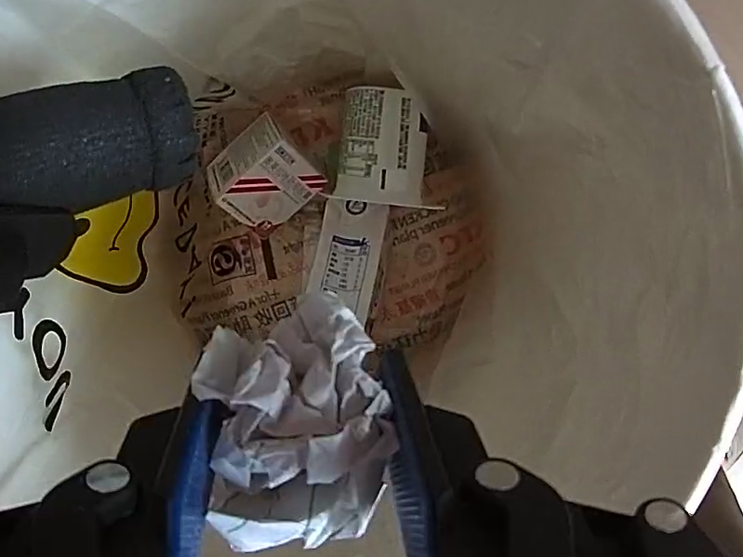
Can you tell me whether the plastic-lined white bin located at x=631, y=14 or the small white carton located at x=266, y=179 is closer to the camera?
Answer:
plastic-lined white bin
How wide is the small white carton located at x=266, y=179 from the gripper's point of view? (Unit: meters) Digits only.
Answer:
0.057
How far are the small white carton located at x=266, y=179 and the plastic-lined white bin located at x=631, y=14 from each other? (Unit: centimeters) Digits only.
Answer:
26.2
